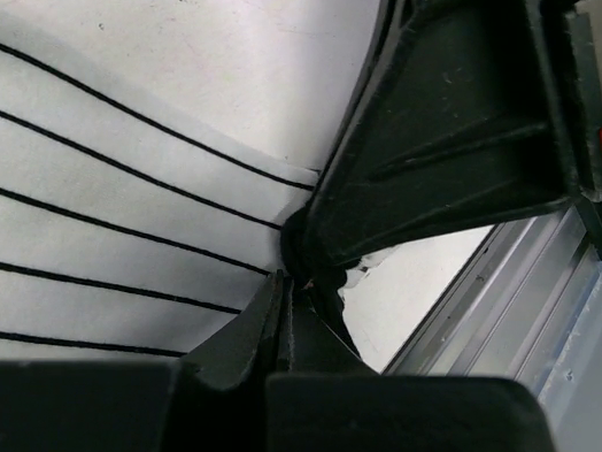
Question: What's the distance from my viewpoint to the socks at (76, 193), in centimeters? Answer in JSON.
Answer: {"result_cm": 13}

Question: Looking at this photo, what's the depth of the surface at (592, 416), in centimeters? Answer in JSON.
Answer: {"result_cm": 25}

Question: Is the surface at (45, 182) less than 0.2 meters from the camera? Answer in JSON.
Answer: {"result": true}

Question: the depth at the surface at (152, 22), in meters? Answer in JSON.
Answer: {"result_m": 0.15}

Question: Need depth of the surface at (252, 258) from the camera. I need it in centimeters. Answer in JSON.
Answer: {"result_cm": 15}

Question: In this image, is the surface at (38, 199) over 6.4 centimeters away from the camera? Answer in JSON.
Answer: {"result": true}

